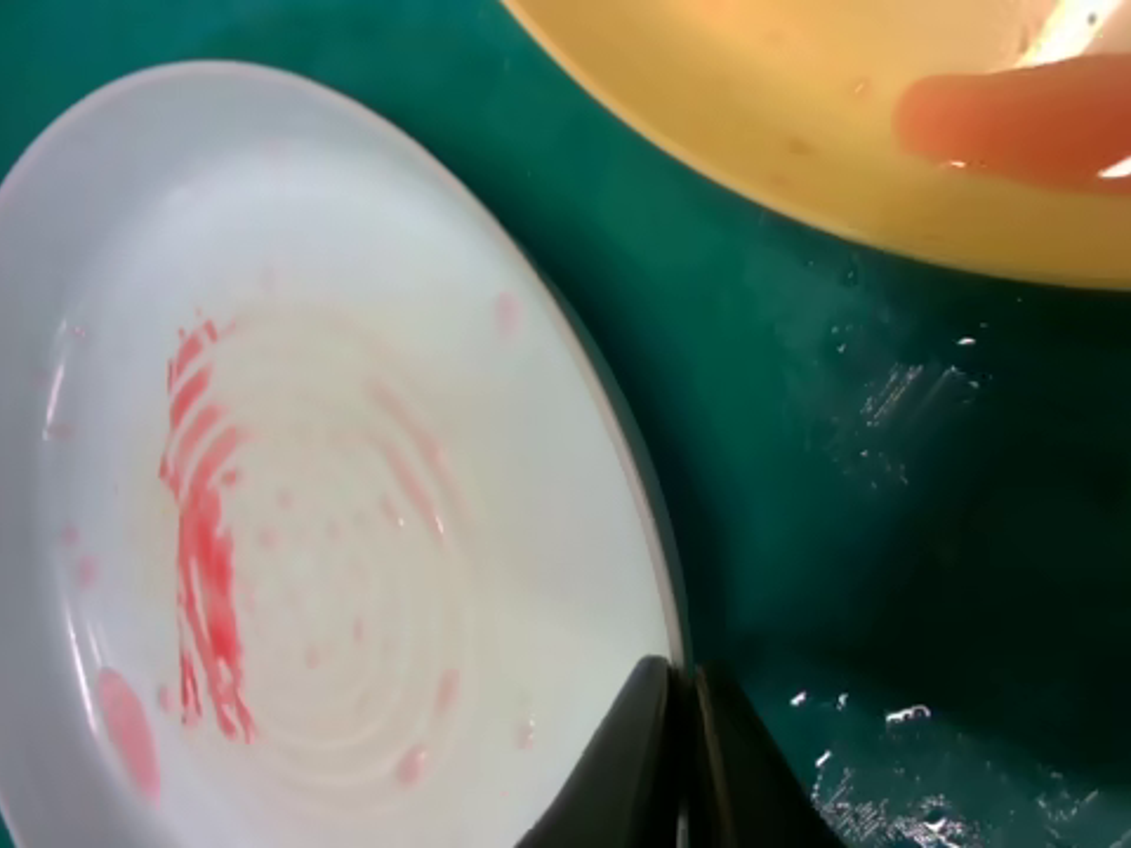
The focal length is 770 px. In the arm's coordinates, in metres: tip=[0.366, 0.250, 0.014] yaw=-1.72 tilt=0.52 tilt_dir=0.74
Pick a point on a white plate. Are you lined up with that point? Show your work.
White plate: pixel (246, 279)
Going straight down, the gripper lands at: (731, 647)
Gap right in the picture ≈ -0.099 m
Gap up in the picture ≈ 0.055 m
Picture right, in the arm's axes = (cos(yaw), sin(yaw)) = (cos(-1.72), sin(-1.72)) = (-0.149, -0.989)
Picture up, in the arm's axes = (-sin(yaw), cos(yaw)) = (0.989, -0.149)
Move = gap right × picture right + gap up × picture up = -0.099 × (-0.149, -0.989) + 0.055 × (0.989, -0.149) = (0.069, 0.090) m
Target = tip + move = (0.366, 0.250) + (0.069, 0.090) = (0.435, 0.340) m
Distance to move = √(0.069² + 0.090²) = 0.113 m
Lined up (within 0.02 m)? 0.113 ≥ 0.02, so no
